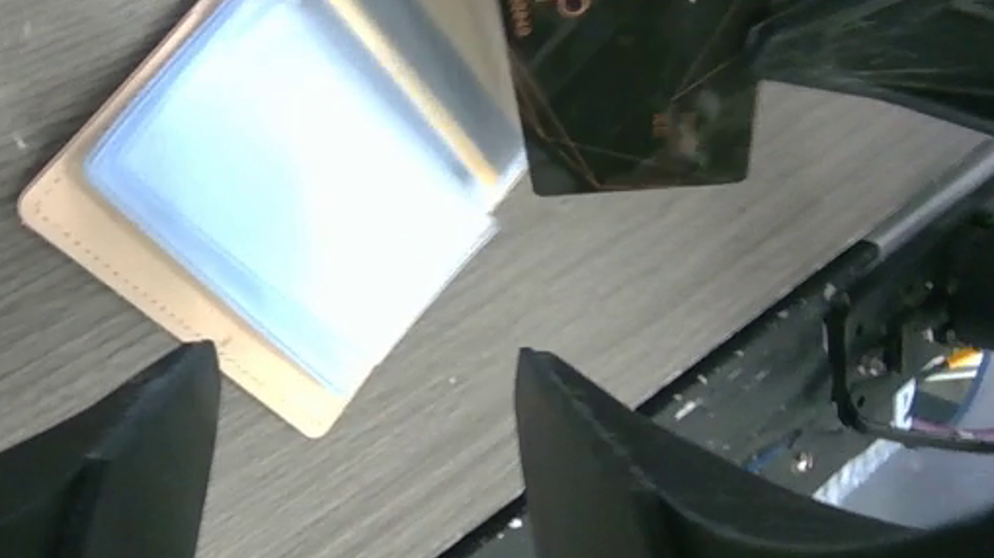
What is the depth gap between the gripper fingertips and the black card, along the approach direction only?
(A) 33 cm
(B) 15 cm
(C) 73 cm
(D) 7 cm
Answer:
D
Which way is the black card, left or right of the gripper jaws?
(A) left
(B) right
Answer:
B
